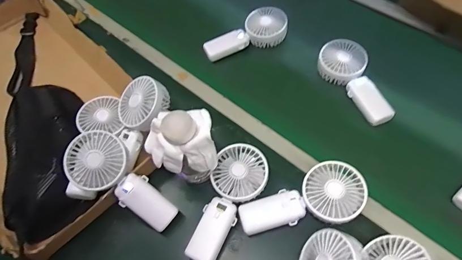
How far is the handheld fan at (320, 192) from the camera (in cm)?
48.3
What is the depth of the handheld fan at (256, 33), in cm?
69.2
